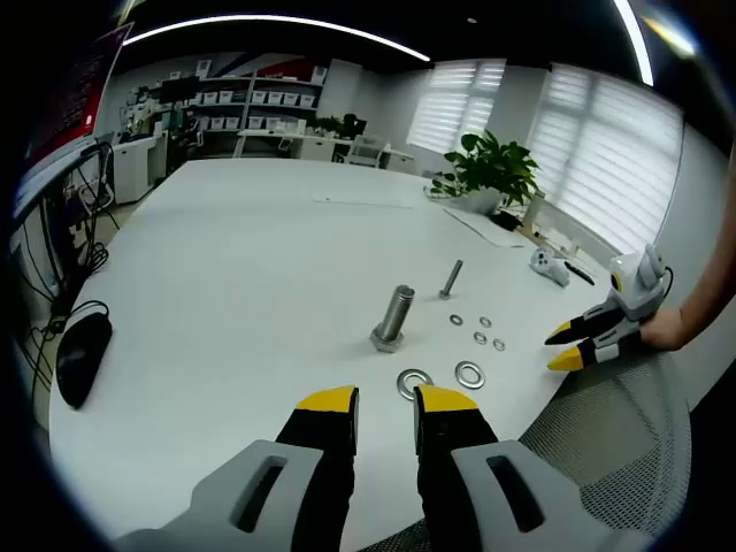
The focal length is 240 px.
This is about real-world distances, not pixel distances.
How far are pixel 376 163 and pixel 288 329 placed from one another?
10.001 feet

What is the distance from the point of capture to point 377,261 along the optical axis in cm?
37.8

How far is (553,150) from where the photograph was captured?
6.177 feet

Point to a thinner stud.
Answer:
[450,280]

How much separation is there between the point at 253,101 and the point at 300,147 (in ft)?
8.583

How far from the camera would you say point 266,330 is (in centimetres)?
21.4

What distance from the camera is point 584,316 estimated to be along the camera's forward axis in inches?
10.07

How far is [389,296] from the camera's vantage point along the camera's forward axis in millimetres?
314

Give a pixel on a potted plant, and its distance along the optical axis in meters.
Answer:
[495,173], 0.840 meters

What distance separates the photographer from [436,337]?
27.1 centimetres

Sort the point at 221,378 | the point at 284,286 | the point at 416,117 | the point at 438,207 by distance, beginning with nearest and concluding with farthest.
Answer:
the point at 221,378 < the point at 284,286 < the point at 438,207 < the point at 416,117

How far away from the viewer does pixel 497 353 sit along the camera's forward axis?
0.272 m

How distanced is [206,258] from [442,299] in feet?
1.111

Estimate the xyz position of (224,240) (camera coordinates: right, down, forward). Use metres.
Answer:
(-0.241, -0.060, 0.314)

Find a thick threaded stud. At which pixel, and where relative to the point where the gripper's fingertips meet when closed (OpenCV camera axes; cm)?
(395, 320), offset (1.5, -1.4, 9.7)

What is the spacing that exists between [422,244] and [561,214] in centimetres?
233.0

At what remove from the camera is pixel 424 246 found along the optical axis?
1.565ft

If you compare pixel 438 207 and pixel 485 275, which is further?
pixel 438 207

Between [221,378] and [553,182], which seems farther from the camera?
[553,182]

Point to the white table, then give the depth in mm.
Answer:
[254, 265], 290 mm

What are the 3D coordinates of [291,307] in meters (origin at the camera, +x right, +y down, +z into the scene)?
(-0.097, 0.030, 0.249)
